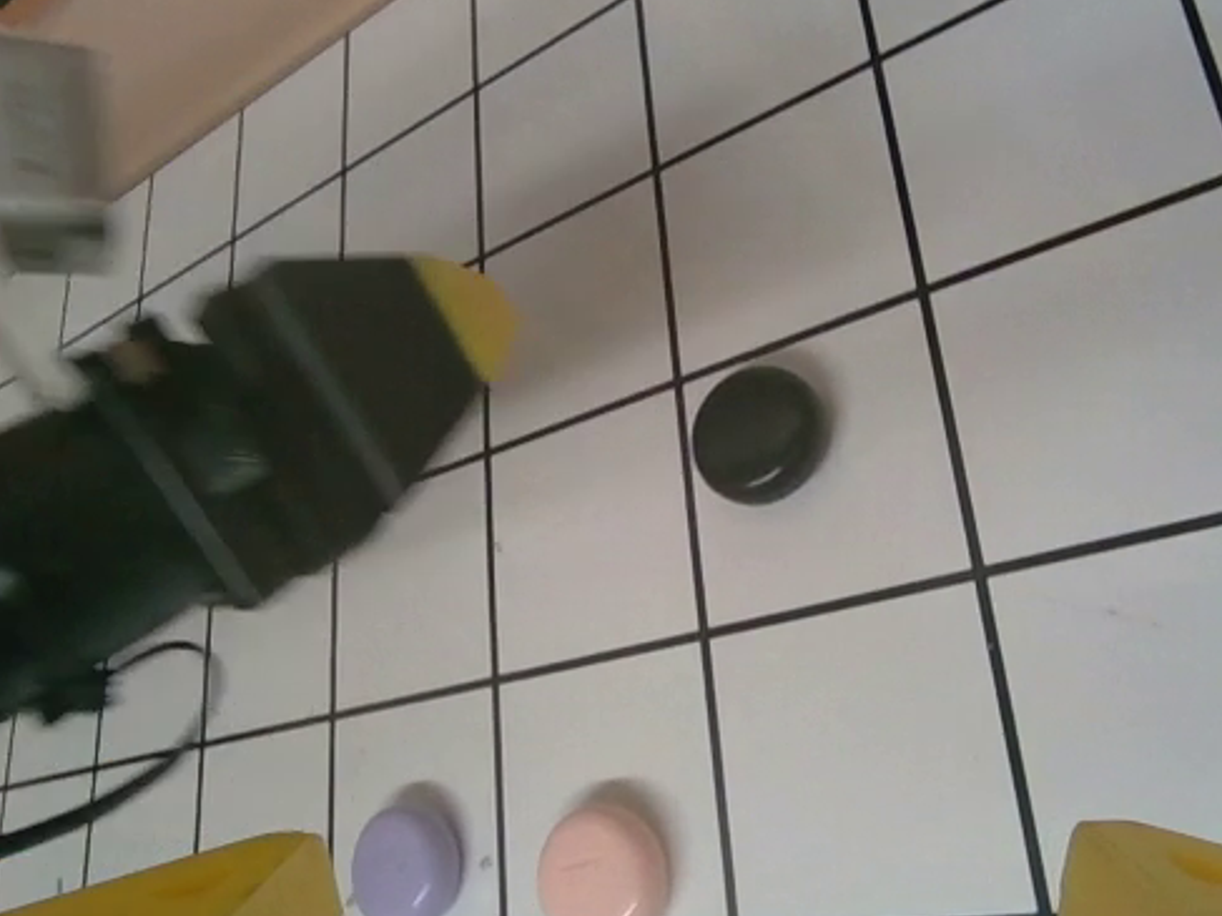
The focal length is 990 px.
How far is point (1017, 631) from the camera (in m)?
0.295
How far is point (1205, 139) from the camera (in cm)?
29.8
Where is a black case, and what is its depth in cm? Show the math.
Pixel: (759, 432)
Endpoints: (708, 485), (809, 384)
Size in pixels = sqrt((809 - 708)^2 + (485 - 384)^2) = 143 px
Real size ≈ 4.9 cm
Depth = focal length * real size / size in pixels = 990 * 4.9 / 143 = 33.9 cm
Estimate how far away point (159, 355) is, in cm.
19.6
